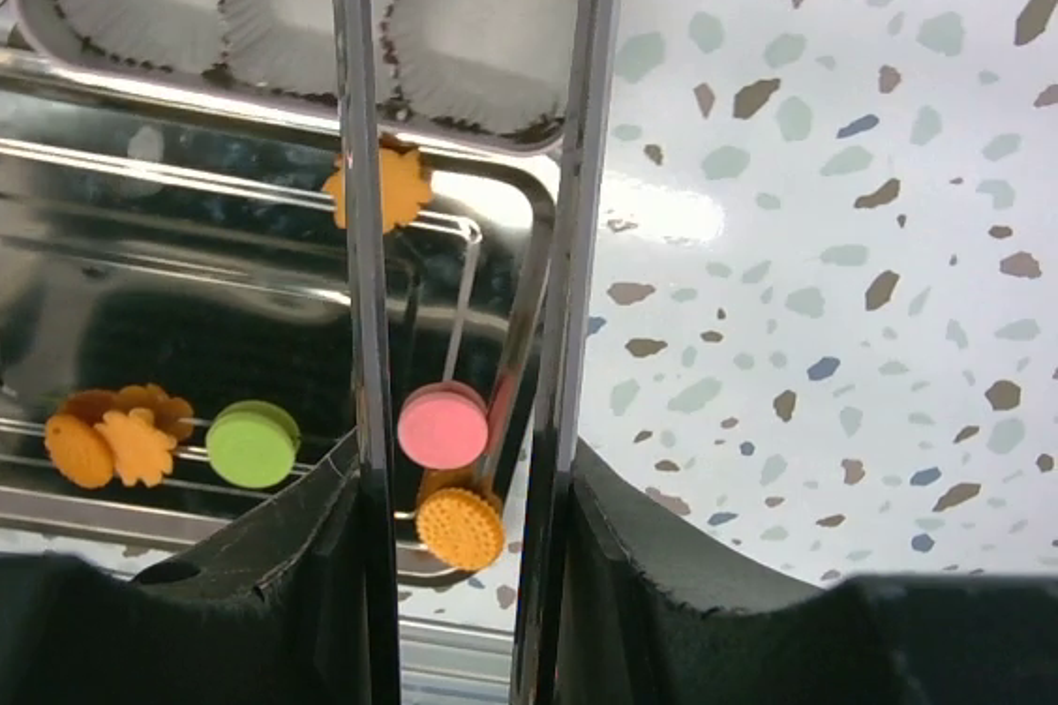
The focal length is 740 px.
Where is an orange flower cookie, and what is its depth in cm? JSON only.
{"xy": [460, 525], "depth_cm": 38.4}
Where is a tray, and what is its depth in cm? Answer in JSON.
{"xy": [42, 263], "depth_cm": 32.8}
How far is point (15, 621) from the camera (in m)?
0.032
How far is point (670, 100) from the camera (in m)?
0.293
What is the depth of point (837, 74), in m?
0.287
